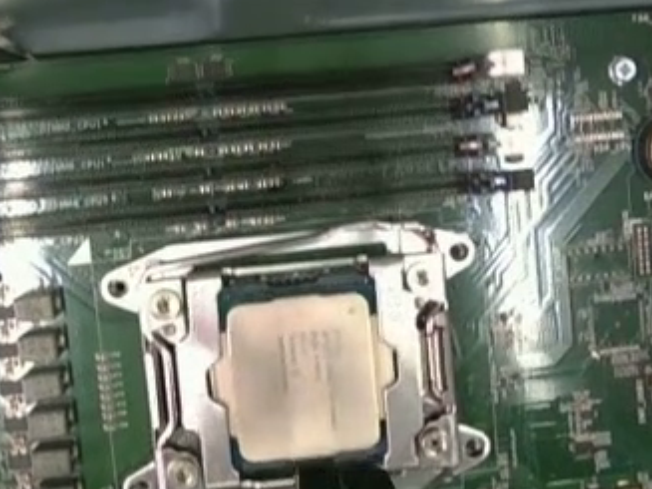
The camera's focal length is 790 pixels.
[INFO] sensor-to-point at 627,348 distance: 234mm
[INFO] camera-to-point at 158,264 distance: 209mm
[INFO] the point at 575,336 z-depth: 231mm
